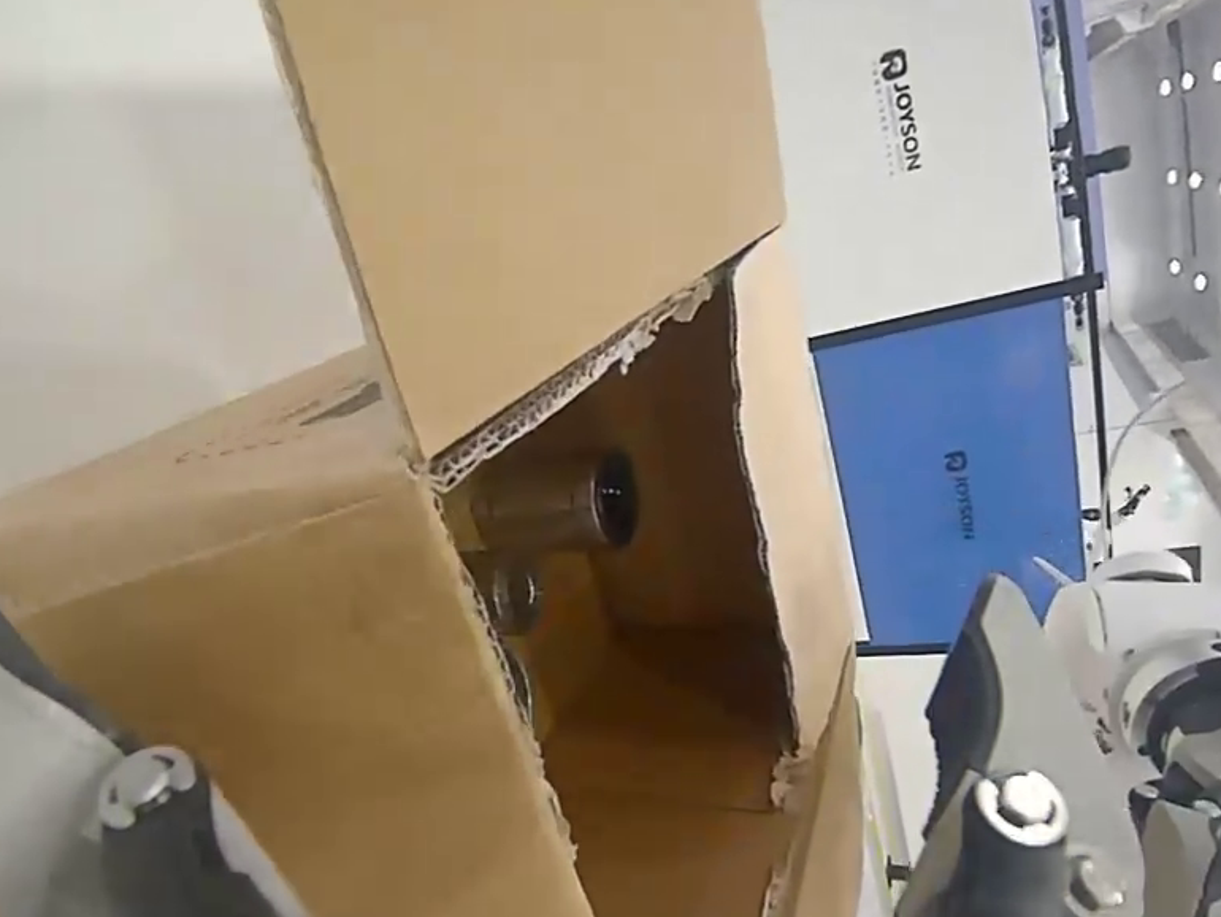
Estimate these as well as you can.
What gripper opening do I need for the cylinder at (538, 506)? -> 4.4 cm
